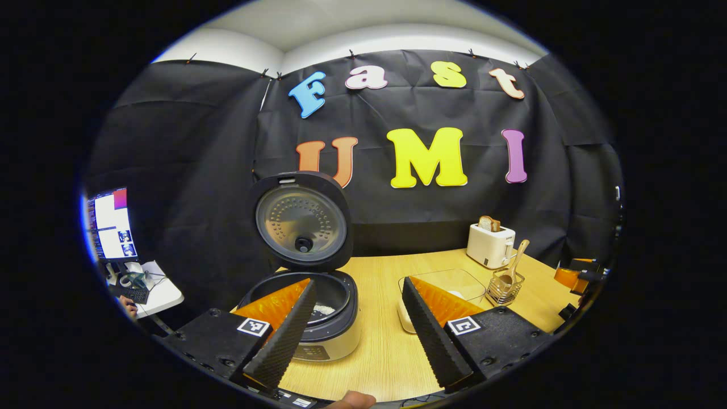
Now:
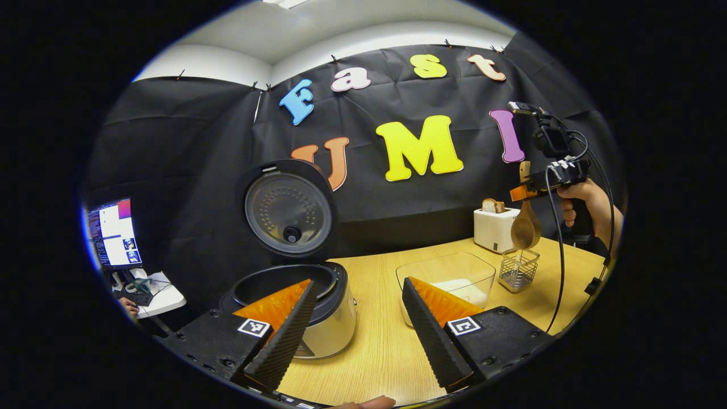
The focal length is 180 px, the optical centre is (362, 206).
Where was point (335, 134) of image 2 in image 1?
[344, 133]
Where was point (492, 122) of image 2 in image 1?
[502, 141]
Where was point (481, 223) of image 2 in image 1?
[475, 238]
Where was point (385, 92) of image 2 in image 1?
[401, 96]
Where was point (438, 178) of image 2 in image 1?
[442, 190]
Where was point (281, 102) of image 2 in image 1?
[291, 93]
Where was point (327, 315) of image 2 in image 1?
[346, 328]
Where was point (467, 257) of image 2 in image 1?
[459, 271]
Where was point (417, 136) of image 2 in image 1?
[427, 146]
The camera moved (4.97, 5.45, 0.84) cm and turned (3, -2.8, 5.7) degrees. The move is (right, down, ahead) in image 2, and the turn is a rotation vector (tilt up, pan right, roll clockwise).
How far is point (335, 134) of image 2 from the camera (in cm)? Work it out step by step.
Same point in image 1: (344, 133)
Lens distortion: too large to triangulate
Depth ≈ 80.9 cm
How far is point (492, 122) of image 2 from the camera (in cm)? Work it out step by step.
Same point in image 1: (502, 141)
Lens distortion: too large to triangulate
Depth ≈ 56.3 cm
